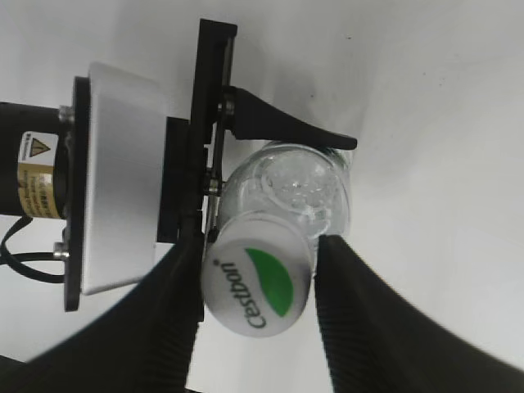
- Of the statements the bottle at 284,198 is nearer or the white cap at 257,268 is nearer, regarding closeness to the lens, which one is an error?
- the bottle is nearer
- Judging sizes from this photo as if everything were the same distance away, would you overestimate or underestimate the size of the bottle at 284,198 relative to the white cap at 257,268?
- underestimate
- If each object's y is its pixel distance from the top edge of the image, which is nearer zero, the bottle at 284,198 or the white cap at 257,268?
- the bottle
